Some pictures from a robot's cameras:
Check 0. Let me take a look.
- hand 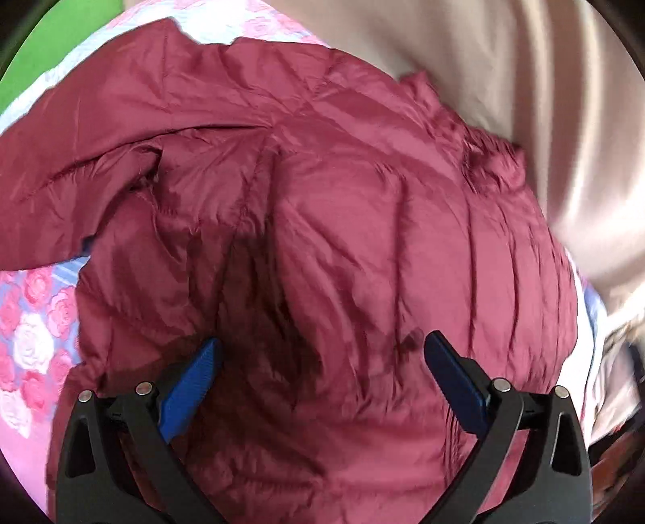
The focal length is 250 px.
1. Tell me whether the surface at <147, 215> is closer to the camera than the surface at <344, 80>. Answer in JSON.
{"estimate": true}
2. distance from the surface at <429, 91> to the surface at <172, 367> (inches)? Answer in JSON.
{"estimate_in": 12.8}
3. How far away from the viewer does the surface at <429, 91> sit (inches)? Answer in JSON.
{"estimate_in": 8.2}
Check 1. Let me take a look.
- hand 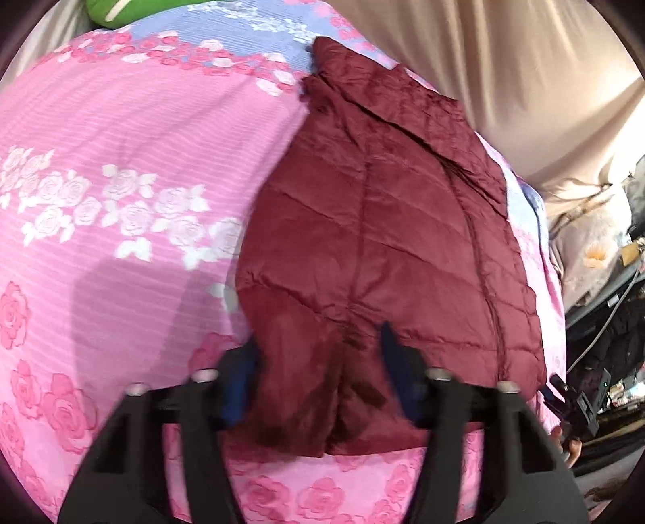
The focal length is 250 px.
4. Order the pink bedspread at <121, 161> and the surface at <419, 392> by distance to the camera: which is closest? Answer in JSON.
{"estimate": "surface at <419, 392>"}
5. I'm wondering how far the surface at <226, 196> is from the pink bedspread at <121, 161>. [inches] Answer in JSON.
{"estimate_in": 3.7}
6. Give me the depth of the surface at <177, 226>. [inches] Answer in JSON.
{"estimate_in": 5.7}
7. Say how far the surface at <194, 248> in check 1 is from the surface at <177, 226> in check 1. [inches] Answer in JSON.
{"estimate_in": 0.8}
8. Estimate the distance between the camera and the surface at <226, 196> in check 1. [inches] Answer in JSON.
{"estimate_in": 6.6}
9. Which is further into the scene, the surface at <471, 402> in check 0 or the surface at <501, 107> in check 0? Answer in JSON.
{"estimate": "surface at <501, 107> in check 0"}
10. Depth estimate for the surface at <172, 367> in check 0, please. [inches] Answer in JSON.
{"estimate_in": 3.0}
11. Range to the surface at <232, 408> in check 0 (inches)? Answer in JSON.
{"estimate_in": 4.1}
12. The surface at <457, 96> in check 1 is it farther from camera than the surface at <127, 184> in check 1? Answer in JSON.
{"estimate": true}
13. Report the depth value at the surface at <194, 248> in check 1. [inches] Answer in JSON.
{"estimate_in": 5.7}
